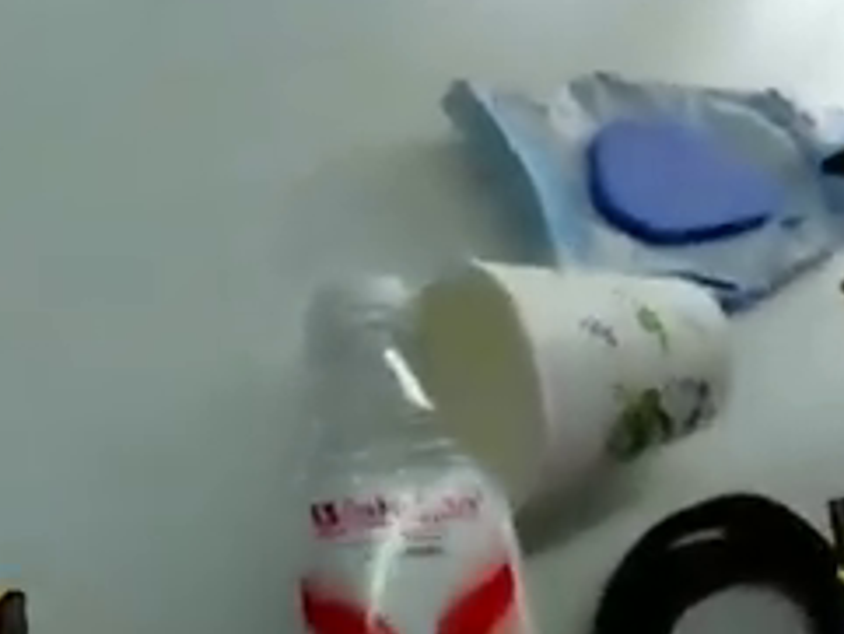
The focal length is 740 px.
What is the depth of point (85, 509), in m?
0.189
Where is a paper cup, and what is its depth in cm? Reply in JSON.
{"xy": [558, 369], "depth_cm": 17.2}
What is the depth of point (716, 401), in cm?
20.7
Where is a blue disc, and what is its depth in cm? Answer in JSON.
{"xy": [667, 183], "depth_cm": 31.1}
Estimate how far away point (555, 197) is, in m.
0.287
